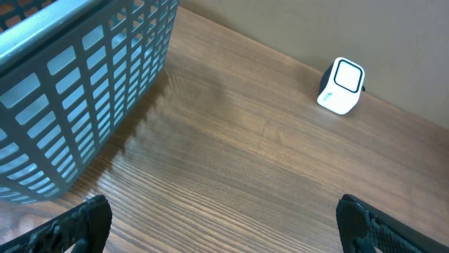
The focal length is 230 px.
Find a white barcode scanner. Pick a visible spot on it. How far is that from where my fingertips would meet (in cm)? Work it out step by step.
Where the fingertips would meet: at (223, 207), depth ≈ 9.5 cm
White barcode scanner: at (344, 76), depth ≈ 58.0 cm
Ahead = object depth − fingertip depth = 58.0 − 9.5 = 48.5 cm
Right of the fingertips ≈ 30.5 cm
Down from the fingertips ≈ -16.1 cm
Straight-line distance = √(ahead² + right² + down²) = √(48.5² + 30.5² + (-16.1)²) = 59.5 cm
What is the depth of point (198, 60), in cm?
57.1
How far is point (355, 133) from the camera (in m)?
0.586
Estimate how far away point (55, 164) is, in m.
0.253
